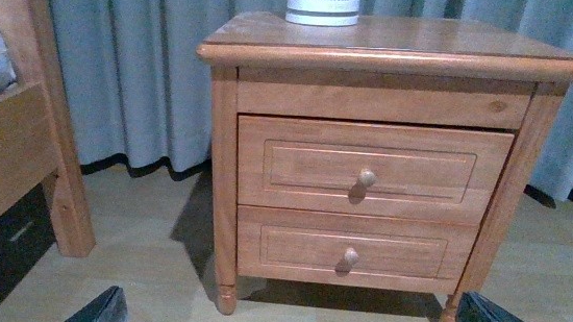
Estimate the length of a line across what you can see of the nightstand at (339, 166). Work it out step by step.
True size ≈ 40.8 cm
Endpoints: (212, 154), (525, 184)
Size in the image = √((525 - 212)² + (184 - 154)²) = 314 px
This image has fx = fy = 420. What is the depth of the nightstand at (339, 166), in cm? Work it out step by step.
Depth = focal length · true size / size in the image = 420 · 40.8 / 314 = 54.6 cm
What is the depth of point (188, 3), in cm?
96.1
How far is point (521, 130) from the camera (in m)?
0.49
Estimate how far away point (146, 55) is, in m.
1.05
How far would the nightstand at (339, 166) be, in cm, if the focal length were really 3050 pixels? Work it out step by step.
Depth = focal length · true size / size in the image = 3050 · 40.8 / 314 = 396.3 cm
